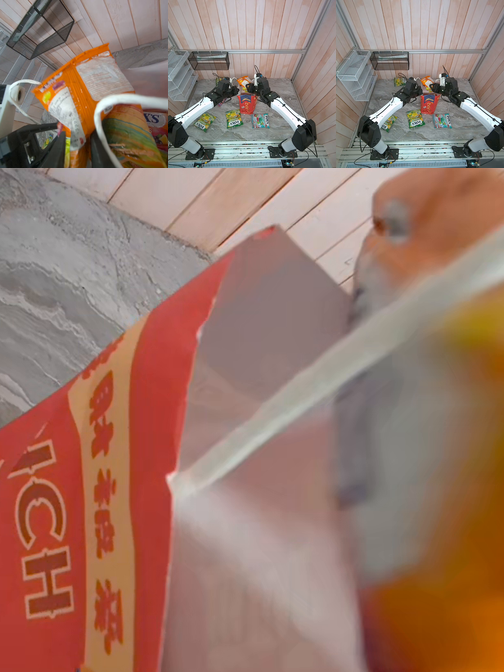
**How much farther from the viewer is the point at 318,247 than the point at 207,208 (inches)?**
4.1 inches

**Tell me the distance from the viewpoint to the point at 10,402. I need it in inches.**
14.2 inches

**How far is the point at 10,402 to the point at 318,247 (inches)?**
16.3 inches

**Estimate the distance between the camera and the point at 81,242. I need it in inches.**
18.3 inches

